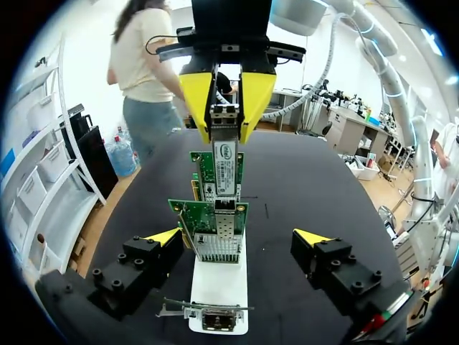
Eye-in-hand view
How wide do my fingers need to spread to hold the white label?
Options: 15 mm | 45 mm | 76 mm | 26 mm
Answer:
15 mm
